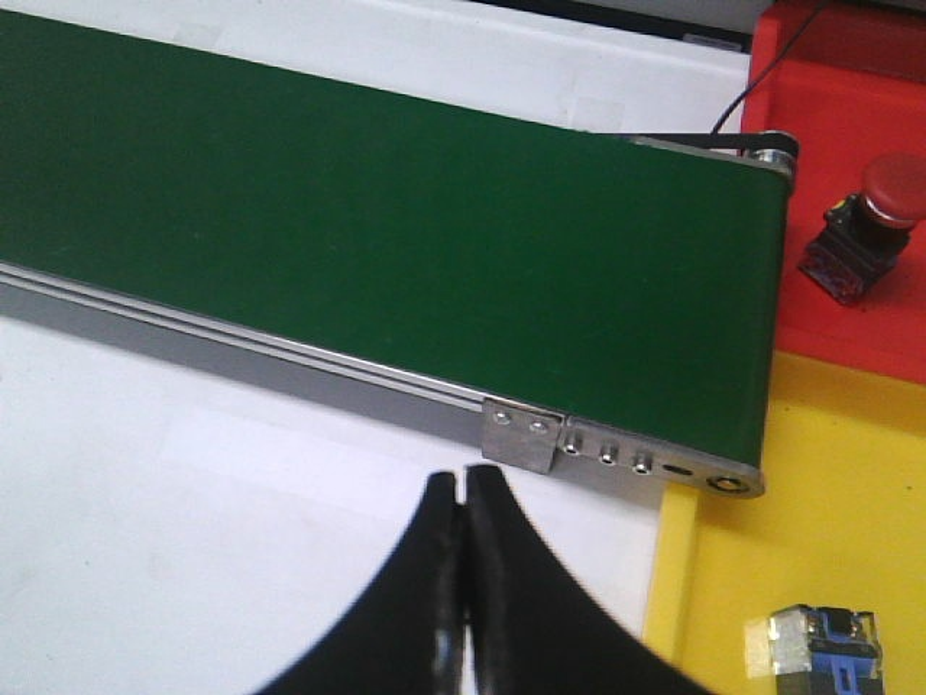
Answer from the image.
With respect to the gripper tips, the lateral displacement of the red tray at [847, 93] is 9.5 in to the right.
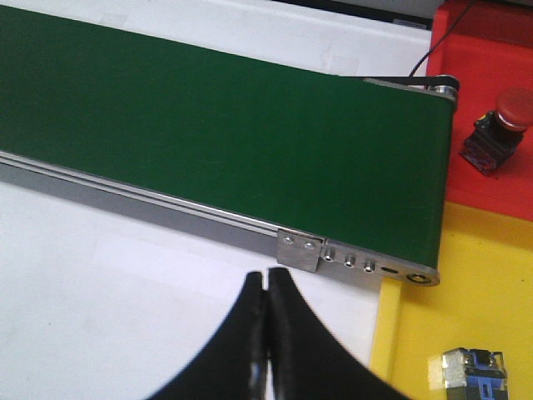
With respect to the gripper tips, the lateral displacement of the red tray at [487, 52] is 9.6 in to the right.
